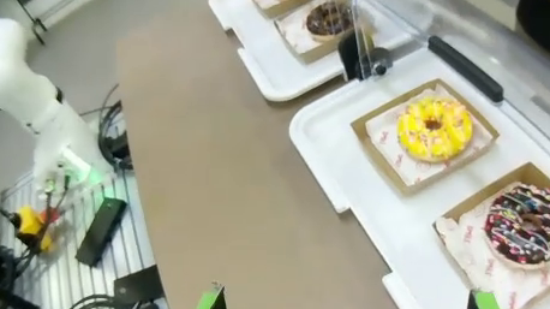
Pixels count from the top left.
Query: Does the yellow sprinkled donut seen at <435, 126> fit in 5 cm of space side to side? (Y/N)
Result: N
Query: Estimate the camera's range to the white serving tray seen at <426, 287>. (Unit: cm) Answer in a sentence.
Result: It's about 44.3 cm away.
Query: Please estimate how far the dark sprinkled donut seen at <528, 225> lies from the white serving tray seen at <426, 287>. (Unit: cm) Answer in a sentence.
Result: I'd say 12.5 cm.
